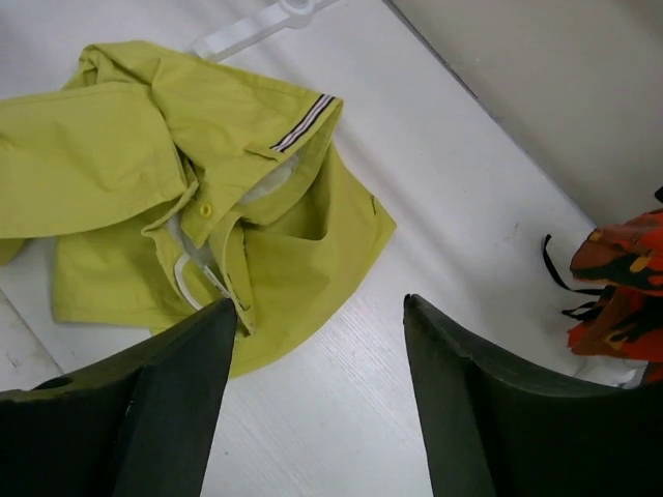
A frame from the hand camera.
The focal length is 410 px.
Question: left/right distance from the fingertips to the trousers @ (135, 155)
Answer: Approximately 20.5 cm left.

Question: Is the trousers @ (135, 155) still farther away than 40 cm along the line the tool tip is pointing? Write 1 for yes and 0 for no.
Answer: 0

